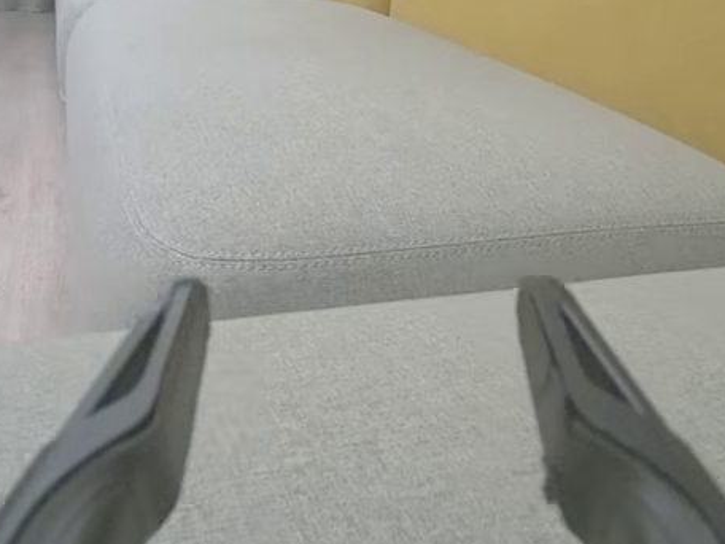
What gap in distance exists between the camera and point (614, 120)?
76.5 centimetres

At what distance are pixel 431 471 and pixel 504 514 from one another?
0.084ft

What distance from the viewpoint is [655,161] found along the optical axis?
0.639 metres

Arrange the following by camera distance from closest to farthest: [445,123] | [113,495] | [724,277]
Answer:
1. [113,495]
2. [724,277]
3. [445,123]

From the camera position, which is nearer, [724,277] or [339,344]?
[339,344]

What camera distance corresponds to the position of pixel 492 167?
0.578 metres

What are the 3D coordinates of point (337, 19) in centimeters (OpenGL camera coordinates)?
(-3.7, 38.0, -115.6)

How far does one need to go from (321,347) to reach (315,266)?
0.570ft

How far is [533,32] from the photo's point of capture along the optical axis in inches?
41.46

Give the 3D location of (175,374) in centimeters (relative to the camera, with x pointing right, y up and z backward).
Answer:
(-2.1, -1.1, -8.7)

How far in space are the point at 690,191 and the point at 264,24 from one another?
0.646m

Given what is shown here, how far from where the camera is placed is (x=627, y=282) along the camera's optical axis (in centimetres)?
40.0

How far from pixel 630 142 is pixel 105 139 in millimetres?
462

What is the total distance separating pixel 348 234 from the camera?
49.6 centimetres

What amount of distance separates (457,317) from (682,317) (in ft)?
0.329

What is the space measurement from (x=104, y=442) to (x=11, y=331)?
993mm

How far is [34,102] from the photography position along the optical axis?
192.4cm

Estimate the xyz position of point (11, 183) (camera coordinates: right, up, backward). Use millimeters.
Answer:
(-644, 163, -1416)

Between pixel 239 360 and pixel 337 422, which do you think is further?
pixel 239 360

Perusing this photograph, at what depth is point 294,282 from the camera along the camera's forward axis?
473mm

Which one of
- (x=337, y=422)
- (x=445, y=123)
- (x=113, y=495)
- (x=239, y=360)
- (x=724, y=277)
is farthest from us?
(x=445, y=123)

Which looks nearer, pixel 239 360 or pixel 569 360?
pixel 569 360

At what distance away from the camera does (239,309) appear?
0.465 meters
